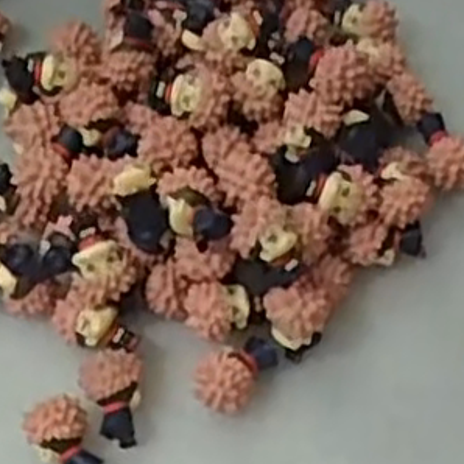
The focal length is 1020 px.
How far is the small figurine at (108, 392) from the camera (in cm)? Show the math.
Endpoints: (129, 351), (120, 448)
Physical span ~ 3.3 cm
Span in pixels = sqrt((129 - 120)**2 + (448 - 351)**2) = 97 px
Distance = focal length * physical span / span in pixels = 1020 * 3.3 / 97 = 34.7 cm
